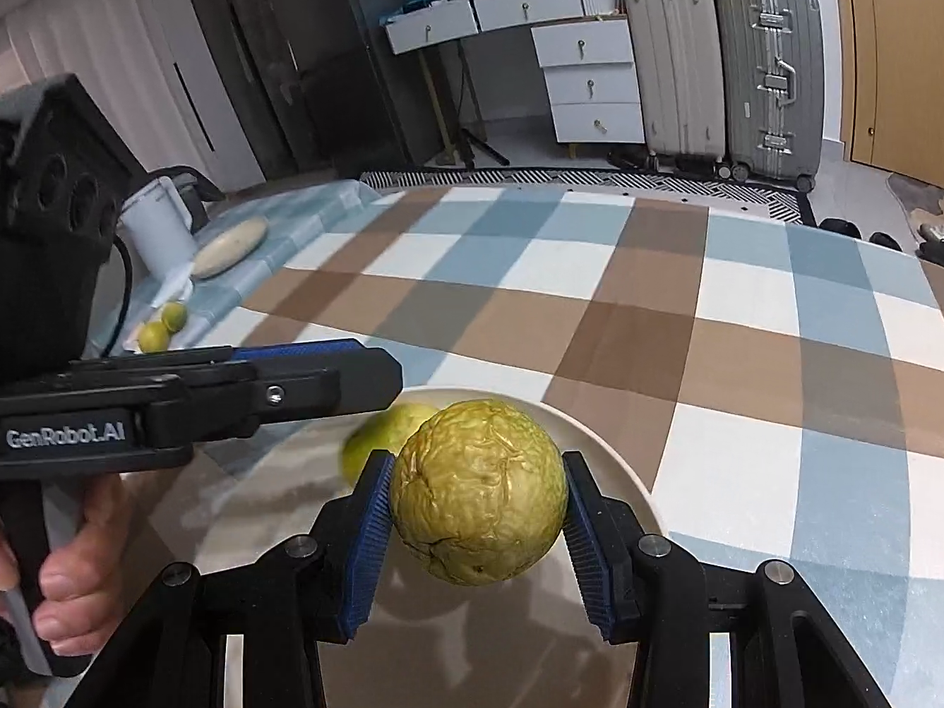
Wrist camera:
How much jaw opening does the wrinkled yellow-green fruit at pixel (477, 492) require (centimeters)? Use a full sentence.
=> The wrinkled yellow-green fruit at pixel (477, 492) has a width of 4.1 centimeters.
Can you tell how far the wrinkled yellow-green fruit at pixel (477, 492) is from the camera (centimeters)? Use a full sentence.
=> From where the picture was taken, the wrinkled yellow-green fruit at pixel (477, 492) is about 8.9 centimeters away.
